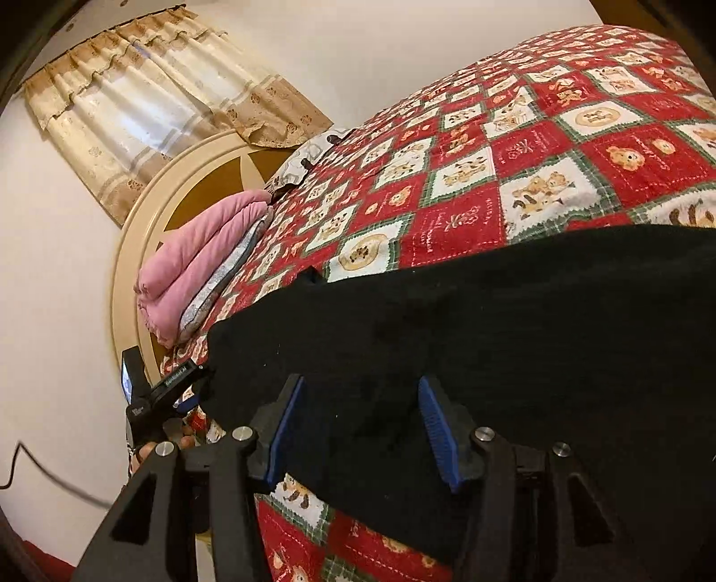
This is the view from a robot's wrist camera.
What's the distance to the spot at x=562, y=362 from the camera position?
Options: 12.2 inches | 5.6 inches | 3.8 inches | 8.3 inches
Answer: 3.8 inches
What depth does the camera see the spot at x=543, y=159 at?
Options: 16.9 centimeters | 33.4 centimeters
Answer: 16.9 centimeters
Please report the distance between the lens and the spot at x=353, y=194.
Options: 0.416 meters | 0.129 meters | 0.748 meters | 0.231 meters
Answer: 0.416 meters
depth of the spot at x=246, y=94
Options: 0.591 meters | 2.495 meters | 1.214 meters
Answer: 1.214 meters
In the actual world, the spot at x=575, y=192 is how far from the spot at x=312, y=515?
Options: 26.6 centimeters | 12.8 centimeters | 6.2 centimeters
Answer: 26.6 centimeters
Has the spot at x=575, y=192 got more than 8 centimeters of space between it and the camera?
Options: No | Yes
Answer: Yes
